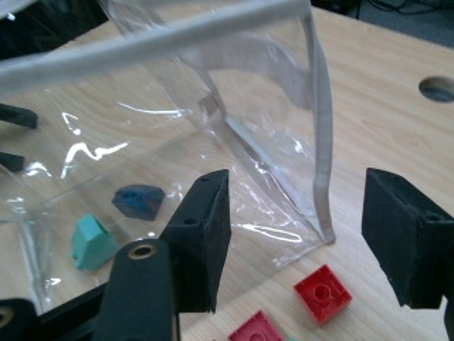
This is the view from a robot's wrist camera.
I'm curious how wide the red block located at <325, 297> is. (Unit: centimeters) Return JSON.
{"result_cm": 3.0}
Guess how far the red block located at <325, 297> is from the lens. (Unit: centimeters) Return JSON.
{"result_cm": 22.9}
